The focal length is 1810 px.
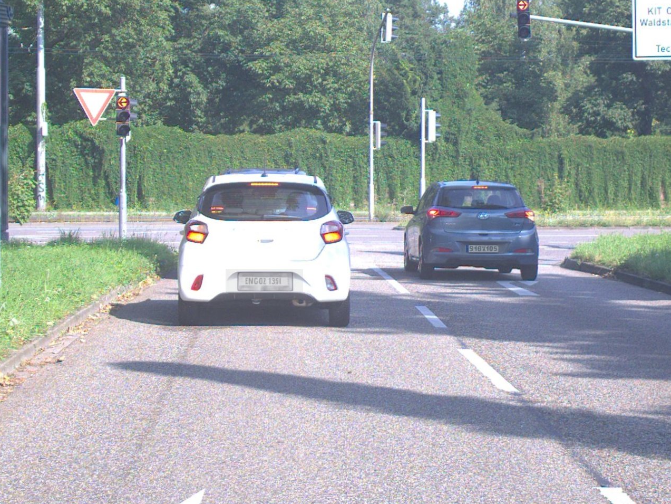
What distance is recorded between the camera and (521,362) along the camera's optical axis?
14.5 metres

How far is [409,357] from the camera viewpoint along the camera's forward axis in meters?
14.9

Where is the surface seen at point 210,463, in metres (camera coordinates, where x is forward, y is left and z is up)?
(9.37, 0.65, -1.09)

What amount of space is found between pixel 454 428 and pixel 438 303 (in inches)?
421

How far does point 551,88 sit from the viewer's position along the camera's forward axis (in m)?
78.7

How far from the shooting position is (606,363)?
14.6 metres

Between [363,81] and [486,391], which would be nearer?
[486,391]

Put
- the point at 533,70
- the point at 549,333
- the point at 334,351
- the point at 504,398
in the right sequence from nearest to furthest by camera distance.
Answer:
the point at 504,398, the point at 334,351, the point at 549,333, the point at 533,70

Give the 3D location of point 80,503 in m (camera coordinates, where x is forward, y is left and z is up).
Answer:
(8.28, 1.17, -1.14)

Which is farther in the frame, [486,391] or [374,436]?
[486,391]

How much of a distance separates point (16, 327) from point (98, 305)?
14.5ft

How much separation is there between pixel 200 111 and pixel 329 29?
24.7 ft

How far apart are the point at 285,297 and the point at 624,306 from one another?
572 centimetres

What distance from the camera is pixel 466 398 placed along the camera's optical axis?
12.2 metres

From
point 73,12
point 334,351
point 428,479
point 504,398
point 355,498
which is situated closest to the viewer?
point 355,498

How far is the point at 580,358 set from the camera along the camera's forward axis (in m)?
15.2

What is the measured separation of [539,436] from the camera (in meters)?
10.4

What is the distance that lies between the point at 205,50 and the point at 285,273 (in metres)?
58.5

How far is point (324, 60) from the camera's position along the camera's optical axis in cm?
7122

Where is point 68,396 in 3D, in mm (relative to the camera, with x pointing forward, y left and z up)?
(12359, 1825, -976)

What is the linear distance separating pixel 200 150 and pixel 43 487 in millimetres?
60366

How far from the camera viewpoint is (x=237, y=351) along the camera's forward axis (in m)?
15.3
